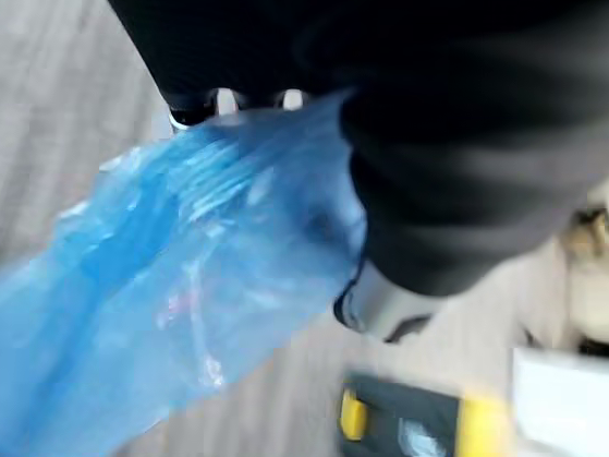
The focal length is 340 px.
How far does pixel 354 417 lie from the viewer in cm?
104.3

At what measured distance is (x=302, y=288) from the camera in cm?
10.2

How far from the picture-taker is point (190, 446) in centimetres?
66.9

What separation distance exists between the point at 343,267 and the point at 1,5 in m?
0.668

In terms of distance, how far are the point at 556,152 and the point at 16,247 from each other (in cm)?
63.5

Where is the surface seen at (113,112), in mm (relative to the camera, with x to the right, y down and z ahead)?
(-319, -193, 595)

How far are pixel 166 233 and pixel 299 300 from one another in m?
0.075

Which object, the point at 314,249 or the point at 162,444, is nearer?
the point at 314,249

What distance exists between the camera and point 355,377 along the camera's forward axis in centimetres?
105.9

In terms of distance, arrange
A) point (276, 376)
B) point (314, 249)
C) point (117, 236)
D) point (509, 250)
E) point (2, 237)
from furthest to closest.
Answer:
1. point (276, 376)
2. point (2, 237)
3. point (117, 236)
4. point (314, 249)
5. point (509, 250)

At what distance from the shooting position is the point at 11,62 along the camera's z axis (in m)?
0.502

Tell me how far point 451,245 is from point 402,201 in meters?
0.012

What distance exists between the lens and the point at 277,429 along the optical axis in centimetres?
82.9

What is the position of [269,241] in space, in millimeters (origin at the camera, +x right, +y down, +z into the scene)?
(-10, 4, 99)

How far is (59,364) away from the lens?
0.536 feet

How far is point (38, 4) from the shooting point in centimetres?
52.6

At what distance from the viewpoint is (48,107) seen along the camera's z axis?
532 millimetres

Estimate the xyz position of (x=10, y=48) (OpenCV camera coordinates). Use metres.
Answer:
(-0.413, -0.252, 0.502)

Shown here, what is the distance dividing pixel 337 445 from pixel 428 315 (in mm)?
1105

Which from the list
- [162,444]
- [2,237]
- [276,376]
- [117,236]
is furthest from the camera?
[276,376]

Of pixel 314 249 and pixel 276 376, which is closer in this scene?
pixel 314 249

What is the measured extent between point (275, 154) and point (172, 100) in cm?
3.9

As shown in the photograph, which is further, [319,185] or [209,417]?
[209,417]
